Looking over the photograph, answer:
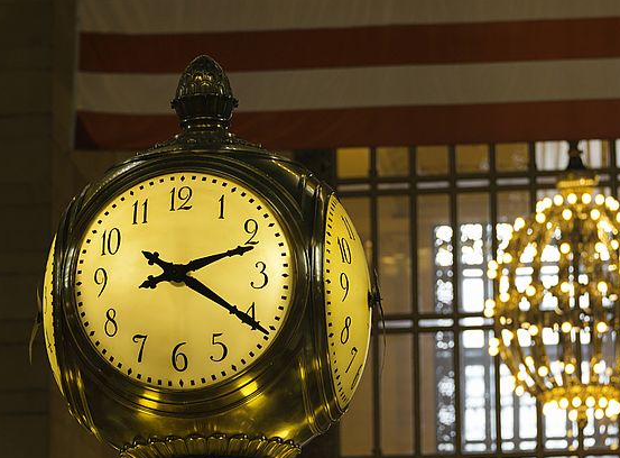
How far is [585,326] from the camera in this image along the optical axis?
10.9 m

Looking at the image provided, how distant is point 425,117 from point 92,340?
6.04 m

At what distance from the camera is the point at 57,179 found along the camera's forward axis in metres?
10.8

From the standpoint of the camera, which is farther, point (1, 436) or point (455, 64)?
point (1, 436)

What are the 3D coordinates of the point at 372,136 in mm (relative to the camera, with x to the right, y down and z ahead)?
(250, -369, 7618)

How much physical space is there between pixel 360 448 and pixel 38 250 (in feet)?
11.8

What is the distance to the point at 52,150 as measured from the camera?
1074cm

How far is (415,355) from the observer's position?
531 inches

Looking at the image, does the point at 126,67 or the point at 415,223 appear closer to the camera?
the point at 126,67

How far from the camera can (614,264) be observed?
35.0 ft

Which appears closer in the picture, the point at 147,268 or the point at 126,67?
the point at 147,268

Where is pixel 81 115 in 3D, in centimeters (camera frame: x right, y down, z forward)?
(-93, -46, 783)

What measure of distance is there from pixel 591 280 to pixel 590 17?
3284mm

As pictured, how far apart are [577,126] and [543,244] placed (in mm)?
3041

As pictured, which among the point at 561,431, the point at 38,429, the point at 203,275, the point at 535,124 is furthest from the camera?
the point at 561,431

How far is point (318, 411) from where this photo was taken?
171 centimetres

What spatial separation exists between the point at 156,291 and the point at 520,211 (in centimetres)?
1204

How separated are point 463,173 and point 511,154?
377 millimetres

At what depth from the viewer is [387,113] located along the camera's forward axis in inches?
300

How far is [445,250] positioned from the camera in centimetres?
1365

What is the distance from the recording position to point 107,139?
7.85 metres

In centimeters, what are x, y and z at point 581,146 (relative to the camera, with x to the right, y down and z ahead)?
(193, -59, 1354)

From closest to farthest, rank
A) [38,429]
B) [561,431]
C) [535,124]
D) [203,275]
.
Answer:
[203,275] < [535,124] < [38,429] < [561,431]
